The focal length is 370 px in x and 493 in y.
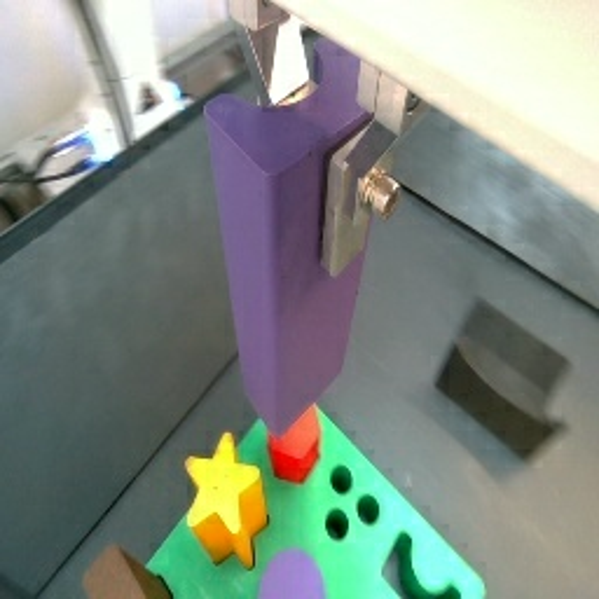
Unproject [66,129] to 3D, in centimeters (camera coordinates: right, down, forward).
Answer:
(-40.8, -23.4, 65.6)

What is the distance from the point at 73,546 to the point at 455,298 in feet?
1.693

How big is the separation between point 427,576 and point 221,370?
276mm

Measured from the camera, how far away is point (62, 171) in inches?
23.44

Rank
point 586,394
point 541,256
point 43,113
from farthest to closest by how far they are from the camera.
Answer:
point 43,113 → point 541,256 → point 586,394

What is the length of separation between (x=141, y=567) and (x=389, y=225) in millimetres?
485

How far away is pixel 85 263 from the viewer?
36.8cm

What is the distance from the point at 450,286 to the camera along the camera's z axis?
53.4cm

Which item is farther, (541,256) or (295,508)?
(541,256)

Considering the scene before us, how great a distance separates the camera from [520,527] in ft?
1.250

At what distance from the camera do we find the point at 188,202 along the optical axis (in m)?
0.435

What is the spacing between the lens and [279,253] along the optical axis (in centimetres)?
14.7

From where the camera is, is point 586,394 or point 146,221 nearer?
point 146,221

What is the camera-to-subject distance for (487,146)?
22.36 inches

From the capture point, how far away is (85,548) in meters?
0.370

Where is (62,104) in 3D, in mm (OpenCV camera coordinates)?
(-493, -318, 776)

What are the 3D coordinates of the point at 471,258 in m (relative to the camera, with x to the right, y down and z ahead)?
(0.275, -0.050, 0.560)

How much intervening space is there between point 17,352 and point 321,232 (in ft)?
1.048

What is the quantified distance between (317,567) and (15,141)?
833 millimetres

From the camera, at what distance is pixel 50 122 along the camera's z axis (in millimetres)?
767

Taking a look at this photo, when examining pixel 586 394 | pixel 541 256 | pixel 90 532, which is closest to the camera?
pixel 90 532

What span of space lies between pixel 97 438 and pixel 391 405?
0.331 meters

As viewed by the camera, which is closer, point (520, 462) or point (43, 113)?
point (520, 462)
